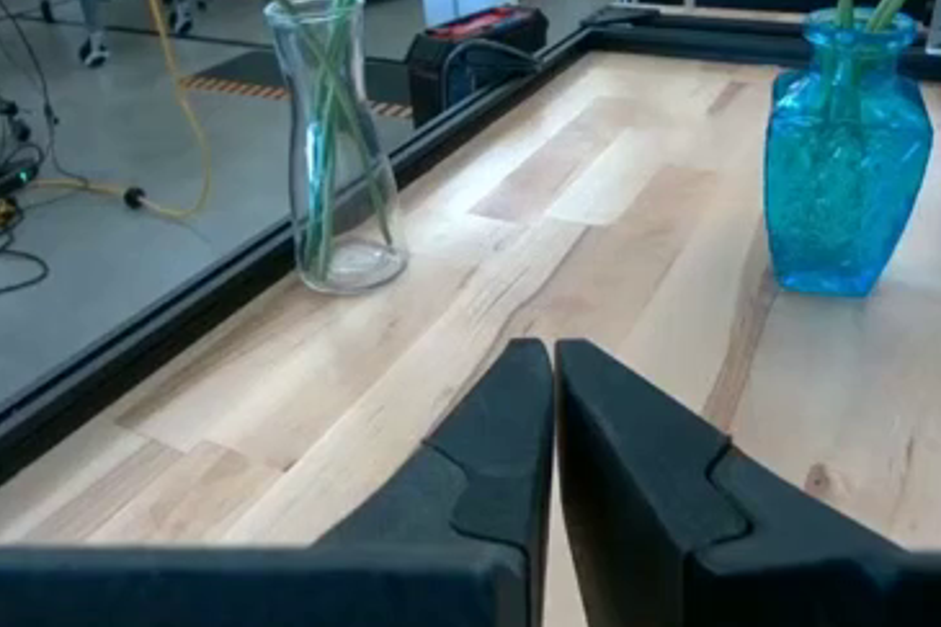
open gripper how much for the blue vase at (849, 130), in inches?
approximately 2.6 in
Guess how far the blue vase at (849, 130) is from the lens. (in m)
approximately 0.358 m
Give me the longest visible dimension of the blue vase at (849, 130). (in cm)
approximately 12.8 cm
